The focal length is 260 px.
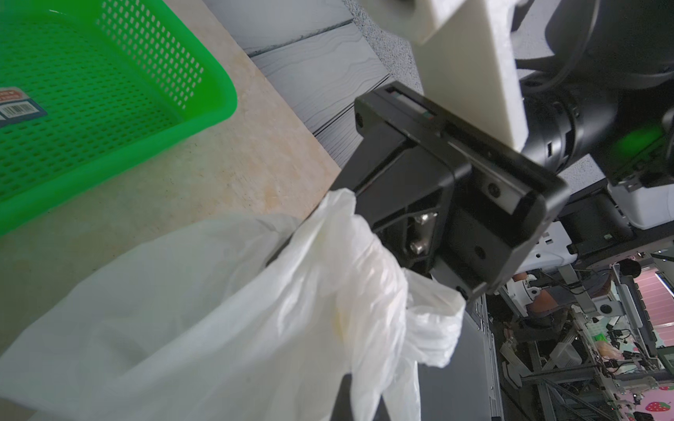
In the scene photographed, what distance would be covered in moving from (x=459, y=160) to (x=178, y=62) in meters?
0.422

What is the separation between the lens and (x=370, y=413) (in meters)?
0.067

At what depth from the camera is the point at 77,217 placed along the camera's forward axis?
0.921ft

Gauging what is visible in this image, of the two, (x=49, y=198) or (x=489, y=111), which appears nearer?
(x=489, y=111)

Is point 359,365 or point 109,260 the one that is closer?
point 359,365

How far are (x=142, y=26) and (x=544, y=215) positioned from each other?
0.483 m

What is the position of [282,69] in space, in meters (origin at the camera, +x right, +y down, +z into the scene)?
(-0.129, -0.317, 0.678)

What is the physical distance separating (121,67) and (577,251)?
67.6 centimetres

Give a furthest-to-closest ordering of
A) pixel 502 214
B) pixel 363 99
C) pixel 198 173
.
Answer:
pixel 198 173
pixel 363 99
pixel 502 214

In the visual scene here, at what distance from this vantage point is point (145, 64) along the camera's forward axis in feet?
1.291

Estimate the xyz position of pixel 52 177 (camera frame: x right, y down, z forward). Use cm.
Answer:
(-28.1, -2.9, 28.2)

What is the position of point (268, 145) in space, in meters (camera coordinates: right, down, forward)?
(-0.131, -0.115, 0.535)

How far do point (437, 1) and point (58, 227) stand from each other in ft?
1.178

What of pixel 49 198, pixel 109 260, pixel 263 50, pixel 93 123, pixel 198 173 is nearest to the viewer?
pixel 49 198

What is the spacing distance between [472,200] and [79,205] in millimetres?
367

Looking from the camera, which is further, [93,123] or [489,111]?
[93,123]

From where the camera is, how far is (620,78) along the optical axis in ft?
0.372

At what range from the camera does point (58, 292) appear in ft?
0.801

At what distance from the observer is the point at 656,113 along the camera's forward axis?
13.4 centimetres

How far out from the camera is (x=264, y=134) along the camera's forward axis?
541 millimetres

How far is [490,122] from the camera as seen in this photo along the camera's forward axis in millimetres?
96

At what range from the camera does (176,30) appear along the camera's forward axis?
36.9cm

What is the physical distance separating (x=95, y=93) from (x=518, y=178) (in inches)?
18.12
